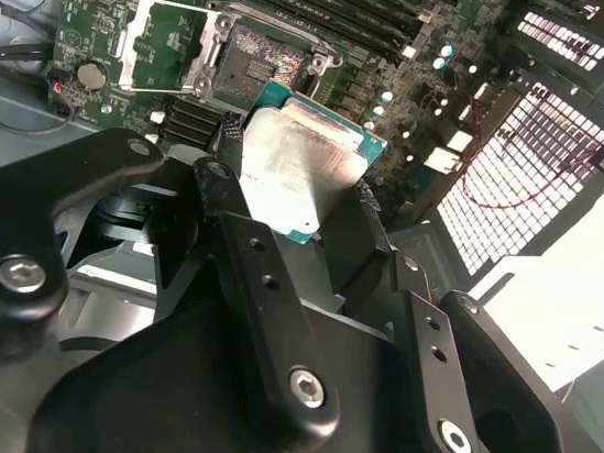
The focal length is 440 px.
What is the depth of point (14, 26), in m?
0.320
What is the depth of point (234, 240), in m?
0.084
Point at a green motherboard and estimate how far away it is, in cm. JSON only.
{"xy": [377, 26], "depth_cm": 29.5}
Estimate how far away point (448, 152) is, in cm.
32.0
